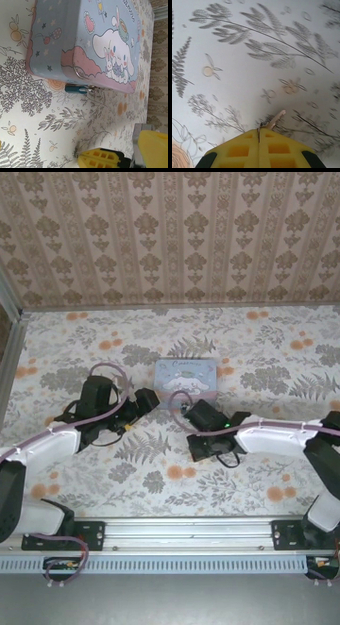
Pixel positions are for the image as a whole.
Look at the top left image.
Measured at the fingertips, my distance to the cartoon tin at (58, 43) is 8.1 centimetres.
